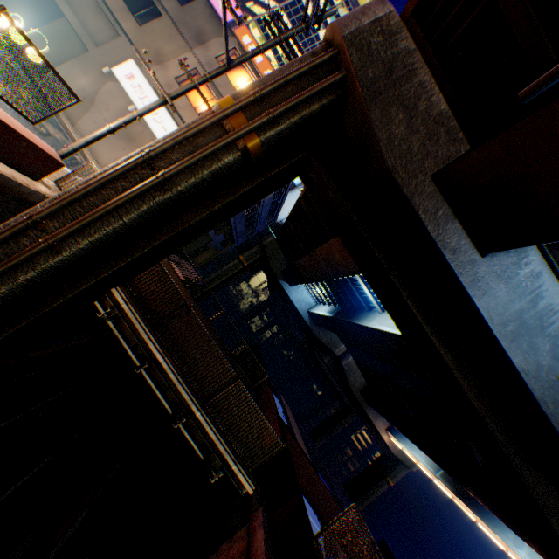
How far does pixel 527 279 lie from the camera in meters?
6.41

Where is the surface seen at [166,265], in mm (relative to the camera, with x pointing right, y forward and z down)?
(-6383, 15773, -813)

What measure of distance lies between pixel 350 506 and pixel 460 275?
570 cm

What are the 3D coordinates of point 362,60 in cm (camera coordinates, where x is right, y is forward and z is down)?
(184, 618, -483)

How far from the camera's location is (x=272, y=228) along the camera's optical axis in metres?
46.4

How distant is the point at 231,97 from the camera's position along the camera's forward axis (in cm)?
632

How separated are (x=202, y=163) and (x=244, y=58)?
4305 mm

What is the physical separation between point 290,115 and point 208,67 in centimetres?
1602

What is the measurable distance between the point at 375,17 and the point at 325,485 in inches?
665

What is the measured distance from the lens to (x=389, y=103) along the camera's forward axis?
6.21 m

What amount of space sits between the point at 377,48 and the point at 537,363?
7.95 m

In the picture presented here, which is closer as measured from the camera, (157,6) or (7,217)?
(7,217)

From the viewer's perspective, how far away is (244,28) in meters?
18.3

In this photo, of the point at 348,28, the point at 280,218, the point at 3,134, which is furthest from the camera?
the point at 280,218

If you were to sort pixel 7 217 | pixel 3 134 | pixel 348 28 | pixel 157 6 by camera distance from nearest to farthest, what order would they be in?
1. pixel 3 134
2. pixel 348 28
3. pixel 7 217
4. pixel 157 6

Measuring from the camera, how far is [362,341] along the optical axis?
62.8ft

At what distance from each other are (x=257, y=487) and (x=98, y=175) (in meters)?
9.06

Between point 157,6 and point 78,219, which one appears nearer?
point 78,219

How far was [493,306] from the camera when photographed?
247 inches

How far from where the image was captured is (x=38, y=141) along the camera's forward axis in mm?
6148

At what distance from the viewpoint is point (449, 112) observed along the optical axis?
6.38 meters

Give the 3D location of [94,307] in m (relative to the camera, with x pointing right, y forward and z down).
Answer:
(-10.32, 15.61, 1.54)

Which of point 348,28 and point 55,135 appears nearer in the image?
point 348,28
